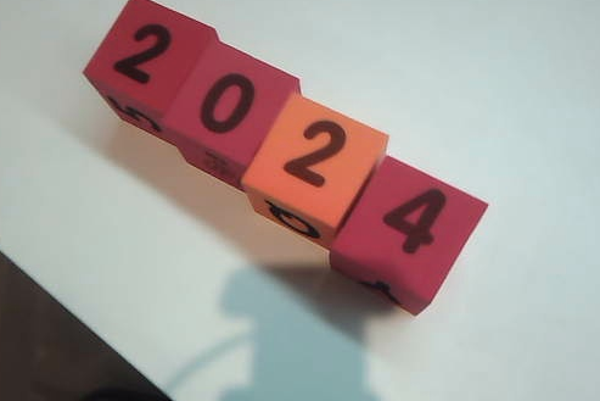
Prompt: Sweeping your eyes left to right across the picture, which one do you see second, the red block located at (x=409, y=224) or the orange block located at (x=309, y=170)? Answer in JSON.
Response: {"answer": "the red block"}

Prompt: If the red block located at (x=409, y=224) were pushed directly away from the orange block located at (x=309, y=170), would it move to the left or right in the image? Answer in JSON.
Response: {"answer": "right"}

